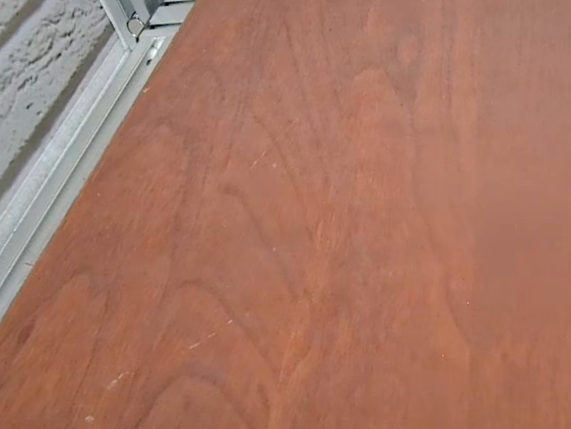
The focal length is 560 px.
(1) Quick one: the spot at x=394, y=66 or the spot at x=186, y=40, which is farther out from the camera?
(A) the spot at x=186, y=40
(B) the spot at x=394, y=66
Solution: (A) the spot at x=186, y=40
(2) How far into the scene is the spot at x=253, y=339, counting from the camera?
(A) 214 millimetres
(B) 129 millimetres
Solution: (A) 214 millimetres
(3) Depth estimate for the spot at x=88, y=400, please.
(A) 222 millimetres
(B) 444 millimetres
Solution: (A) 222 millimetres
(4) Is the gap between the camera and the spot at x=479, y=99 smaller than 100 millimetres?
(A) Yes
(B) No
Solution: (B) No
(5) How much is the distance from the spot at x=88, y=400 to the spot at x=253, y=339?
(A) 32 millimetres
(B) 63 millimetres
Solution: (B) 63 millimetres
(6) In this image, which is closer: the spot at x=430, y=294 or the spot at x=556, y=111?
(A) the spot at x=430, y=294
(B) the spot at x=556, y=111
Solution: (A) the spot at x=430, y=294
